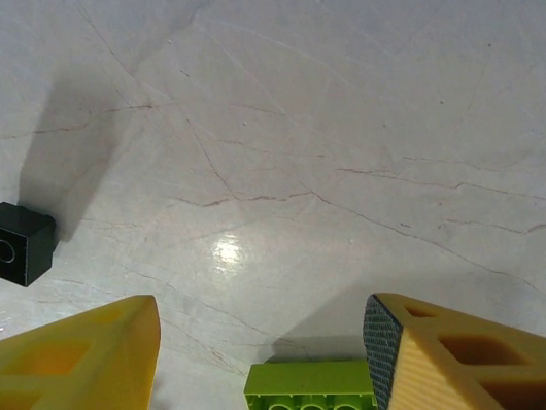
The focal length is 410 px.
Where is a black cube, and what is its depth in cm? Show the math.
Position in the image: (14, 237)
Endpoints: (0, 277), (24, 207)
Span in the image = √((24 − 0)² + (277 − 207)²) = 74 px
Actual span ≈ 3.7 cm
Depth = focal length × actual span / span in the image = 410 × 3.7 / 74 = 20.5 cm
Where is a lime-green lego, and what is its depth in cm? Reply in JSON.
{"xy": [294, 384], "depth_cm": 19.4}
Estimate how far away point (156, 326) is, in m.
0.091
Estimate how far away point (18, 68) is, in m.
0.192
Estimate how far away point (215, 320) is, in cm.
21.5
